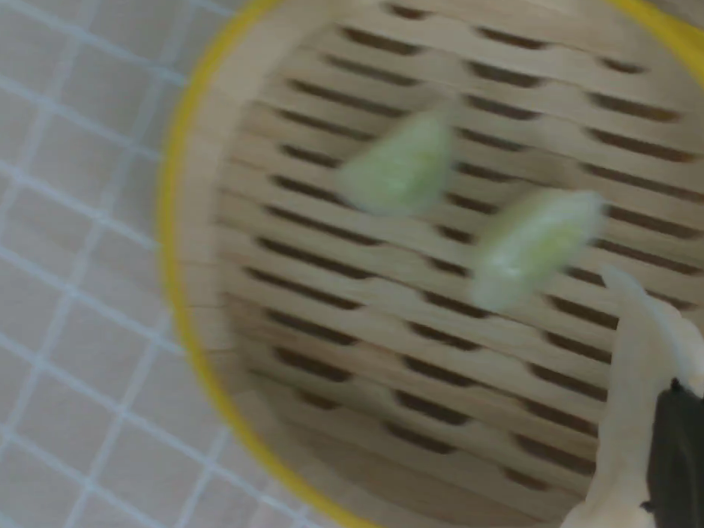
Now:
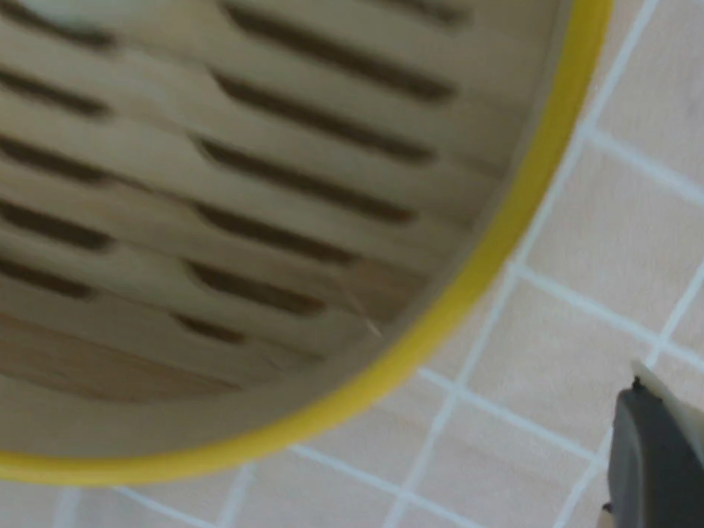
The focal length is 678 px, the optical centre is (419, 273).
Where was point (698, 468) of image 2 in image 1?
on the gripper
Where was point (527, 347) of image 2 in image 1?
hidden
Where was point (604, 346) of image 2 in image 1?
out of view
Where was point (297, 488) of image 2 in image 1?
out of view
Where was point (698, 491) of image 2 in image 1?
on the gripper
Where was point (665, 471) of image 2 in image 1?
on the gripper
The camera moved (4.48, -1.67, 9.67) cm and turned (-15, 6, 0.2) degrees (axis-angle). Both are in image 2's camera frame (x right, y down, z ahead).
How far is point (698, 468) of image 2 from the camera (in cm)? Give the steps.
In image 1: it moves with the camera, so can't triangulate
Depth by eye ≈ 9.7 cm
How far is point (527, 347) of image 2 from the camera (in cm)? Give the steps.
In image 1: hidden, so can't triangulate
Depth by eye ≈ 21.1 cm
